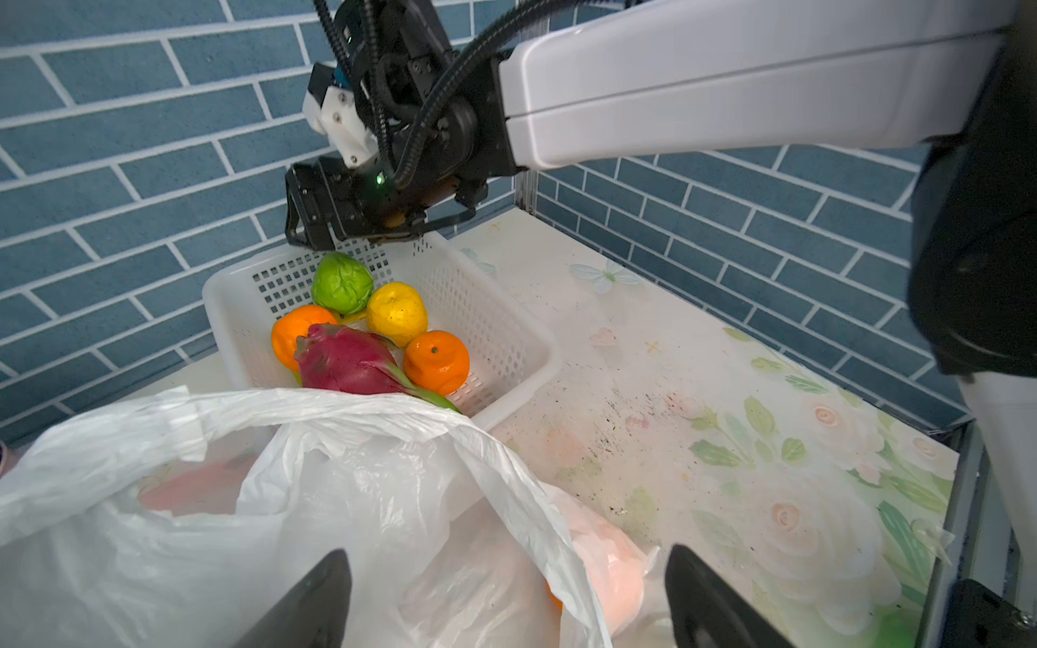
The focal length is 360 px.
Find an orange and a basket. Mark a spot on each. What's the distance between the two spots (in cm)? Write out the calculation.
Orange: at (437, 360), depth ~ 40.7 cm
Basket: at (254, 291), depth ~ 44.1 cm
Offset in the image plane ~ 24.2 cm
Depth offset = 44.1 - 40.7 = 3.4 cm
Straight-line distance = sqrt(offset in the image plane**2 + depth offset**2) = sqrt(24.2**2 + 3.4**2) = 24.4 cm
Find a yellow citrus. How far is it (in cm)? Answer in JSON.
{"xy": [397, 316], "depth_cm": 43.4}
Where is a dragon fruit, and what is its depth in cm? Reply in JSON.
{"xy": [343, 358], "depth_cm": 35.9}
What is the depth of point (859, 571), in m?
0.333
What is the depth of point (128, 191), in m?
0.376
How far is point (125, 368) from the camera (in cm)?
45.5
